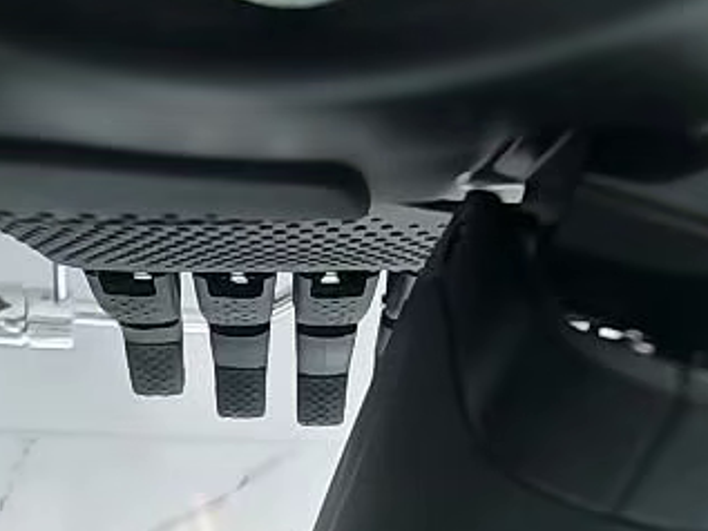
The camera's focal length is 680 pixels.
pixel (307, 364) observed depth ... 0.200 m
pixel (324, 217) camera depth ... 0.079 m
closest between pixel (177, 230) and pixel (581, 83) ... Pixel (581, 83)
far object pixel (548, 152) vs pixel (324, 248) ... Pixel (324, 248)
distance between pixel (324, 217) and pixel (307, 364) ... 0.126 m
